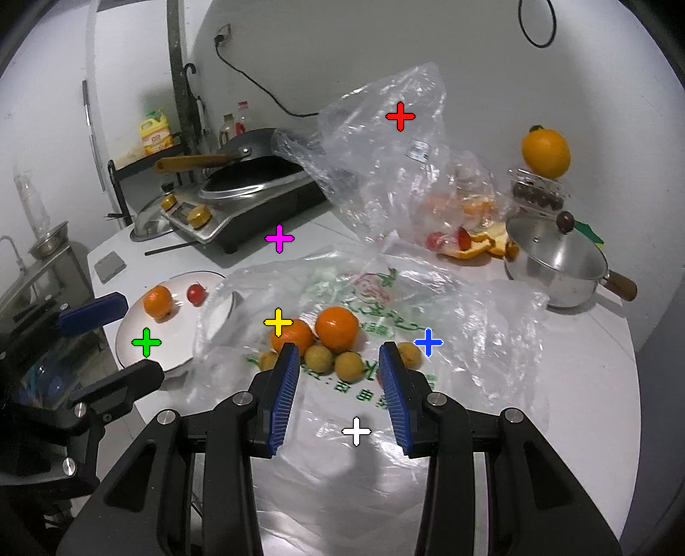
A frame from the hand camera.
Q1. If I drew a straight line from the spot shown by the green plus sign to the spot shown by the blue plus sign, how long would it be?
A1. 33.5 centimeters.

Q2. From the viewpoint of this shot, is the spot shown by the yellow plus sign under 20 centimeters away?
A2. No.

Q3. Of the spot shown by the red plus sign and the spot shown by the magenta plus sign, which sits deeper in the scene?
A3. The spot shown by the magenta plus sign.

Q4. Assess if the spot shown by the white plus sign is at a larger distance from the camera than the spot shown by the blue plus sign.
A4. No.

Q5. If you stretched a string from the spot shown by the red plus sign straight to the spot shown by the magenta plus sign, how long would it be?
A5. 28.6 centimeters.

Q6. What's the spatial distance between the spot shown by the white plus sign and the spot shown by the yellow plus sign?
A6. 14.1 centimeters.

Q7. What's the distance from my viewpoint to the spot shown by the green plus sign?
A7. 26.5 centimeters.

